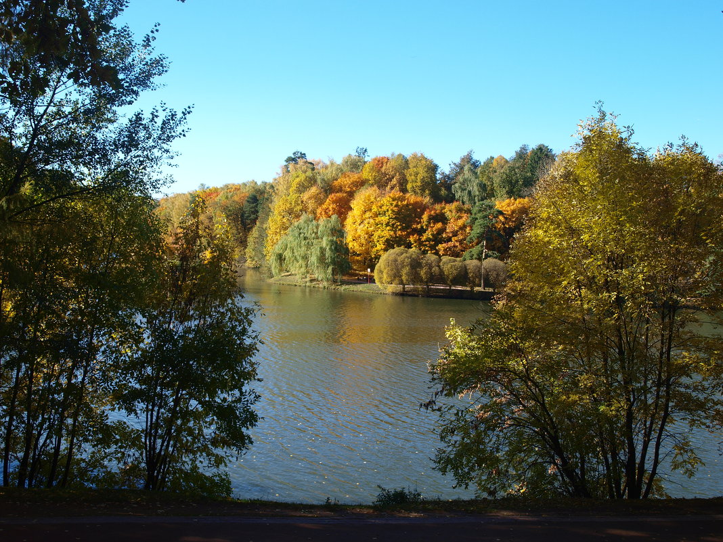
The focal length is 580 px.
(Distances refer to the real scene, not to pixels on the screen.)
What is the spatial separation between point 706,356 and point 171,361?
32.3ft

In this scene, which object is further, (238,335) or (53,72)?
(238,335)

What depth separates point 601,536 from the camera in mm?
7453

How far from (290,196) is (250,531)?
236ft

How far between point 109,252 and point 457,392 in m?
7.28

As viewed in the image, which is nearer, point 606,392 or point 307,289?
point 606,392

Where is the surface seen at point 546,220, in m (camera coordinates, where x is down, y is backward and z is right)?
(-1.01, -11.65, 3.74)

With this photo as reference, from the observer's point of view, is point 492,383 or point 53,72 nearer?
point 53,72

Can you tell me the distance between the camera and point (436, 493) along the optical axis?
43.7 feet

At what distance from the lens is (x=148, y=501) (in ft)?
27.5

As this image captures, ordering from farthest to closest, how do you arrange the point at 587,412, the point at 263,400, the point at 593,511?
the point at 263,400 → the point at 587,412 → the point at 593,511

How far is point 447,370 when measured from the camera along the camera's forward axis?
11.2 m

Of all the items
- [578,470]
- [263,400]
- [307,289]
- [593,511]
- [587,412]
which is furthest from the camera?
[307,289]

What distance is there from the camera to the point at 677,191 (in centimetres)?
1078

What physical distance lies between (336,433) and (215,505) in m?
8.76

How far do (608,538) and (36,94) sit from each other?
10.4 m

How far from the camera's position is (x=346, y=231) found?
6475 centimetres

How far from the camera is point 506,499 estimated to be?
32.9 ft

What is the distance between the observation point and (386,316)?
40.9m

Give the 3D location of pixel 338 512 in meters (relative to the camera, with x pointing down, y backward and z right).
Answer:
(3.50, -8.34, -0.33)

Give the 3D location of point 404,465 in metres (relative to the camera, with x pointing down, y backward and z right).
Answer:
(5.00, -14.82, 1.11)

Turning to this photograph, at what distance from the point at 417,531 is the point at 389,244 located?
56.8 meters

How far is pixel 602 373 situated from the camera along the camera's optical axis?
10703 mm
